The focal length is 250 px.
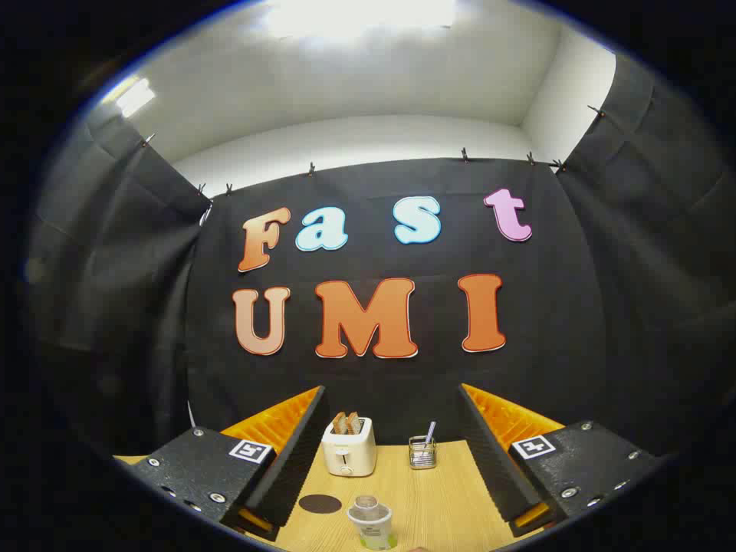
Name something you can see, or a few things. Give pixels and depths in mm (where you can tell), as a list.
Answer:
- wooden table [447,498]
- dark round coaster [320,504]
- small wire holder [423,451]
- small bottle [371,523]
- white toaster [349,447]: 424 mm

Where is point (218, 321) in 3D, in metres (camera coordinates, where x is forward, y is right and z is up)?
(0.913, -0.639, -0.210)

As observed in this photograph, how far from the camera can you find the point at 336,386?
725 mm

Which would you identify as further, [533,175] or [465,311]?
[533,175]

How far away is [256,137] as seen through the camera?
2.098m

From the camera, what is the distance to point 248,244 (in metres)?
1.037

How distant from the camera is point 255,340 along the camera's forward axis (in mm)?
844

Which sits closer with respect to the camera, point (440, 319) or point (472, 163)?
point (440, 319)

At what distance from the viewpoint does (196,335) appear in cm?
90.7

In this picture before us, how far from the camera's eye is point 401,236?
2.896ft

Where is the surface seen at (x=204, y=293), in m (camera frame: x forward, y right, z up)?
(0.983, -0.760, -0.081)

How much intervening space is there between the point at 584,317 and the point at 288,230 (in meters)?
1.222

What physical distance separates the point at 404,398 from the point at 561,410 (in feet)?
1.852

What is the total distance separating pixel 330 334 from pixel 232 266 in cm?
59.8

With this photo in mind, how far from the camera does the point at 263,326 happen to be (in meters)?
0.858

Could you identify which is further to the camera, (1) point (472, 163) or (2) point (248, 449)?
(1) point (472, 163)

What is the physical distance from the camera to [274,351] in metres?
0.812

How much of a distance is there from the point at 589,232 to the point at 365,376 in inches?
42.78
